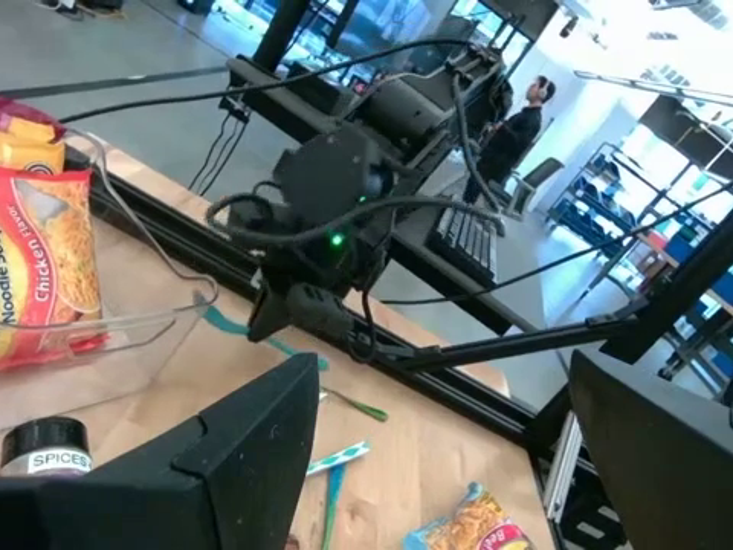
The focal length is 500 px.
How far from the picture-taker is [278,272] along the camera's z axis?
462 mm

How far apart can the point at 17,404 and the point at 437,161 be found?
36.8cm

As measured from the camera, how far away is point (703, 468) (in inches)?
2.51

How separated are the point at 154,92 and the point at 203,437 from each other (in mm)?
3627

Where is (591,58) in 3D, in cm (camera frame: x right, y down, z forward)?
(202.9, -194.7, 432.7)

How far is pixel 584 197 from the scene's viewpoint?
456.7cm

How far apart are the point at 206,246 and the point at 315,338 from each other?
0.579ft

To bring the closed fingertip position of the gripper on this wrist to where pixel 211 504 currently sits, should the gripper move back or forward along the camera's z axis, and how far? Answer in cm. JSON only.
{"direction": "back", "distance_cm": 4.8}

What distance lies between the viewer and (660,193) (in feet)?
14.090

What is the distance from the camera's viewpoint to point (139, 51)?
374.5 centimetres

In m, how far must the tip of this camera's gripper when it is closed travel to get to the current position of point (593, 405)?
0.032

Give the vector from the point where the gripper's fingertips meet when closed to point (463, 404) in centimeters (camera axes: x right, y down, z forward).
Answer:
(11.4, 15.3, 54.8)

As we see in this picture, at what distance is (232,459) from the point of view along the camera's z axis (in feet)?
0.216

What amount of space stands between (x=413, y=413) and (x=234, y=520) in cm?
55.7

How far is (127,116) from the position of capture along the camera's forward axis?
277.5 centimetres

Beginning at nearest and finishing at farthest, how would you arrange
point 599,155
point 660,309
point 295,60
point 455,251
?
point 660,309
point 455,251
point 295,60
point 599,155

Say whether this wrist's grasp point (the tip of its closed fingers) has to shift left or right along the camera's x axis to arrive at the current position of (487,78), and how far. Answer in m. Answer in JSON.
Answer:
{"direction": "right", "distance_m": 0.112}

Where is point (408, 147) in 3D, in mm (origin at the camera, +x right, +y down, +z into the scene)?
(36, -108, 420)

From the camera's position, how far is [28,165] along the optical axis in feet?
1.296

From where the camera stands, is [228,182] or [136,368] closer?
[136,368]

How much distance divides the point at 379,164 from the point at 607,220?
4732 mm

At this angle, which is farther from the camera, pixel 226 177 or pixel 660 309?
pixel 226 177

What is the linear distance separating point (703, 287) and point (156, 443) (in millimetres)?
646

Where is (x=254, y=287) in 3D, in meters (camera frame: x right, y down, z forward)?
(-0.133, 0.016, 0.599)

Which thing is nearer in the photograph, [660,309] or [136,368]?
[136,368]

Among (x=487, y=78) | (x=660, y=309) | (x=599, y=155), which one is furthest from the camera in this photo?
(x=599, y=155)

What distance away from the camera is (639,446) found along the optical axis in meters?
0.078
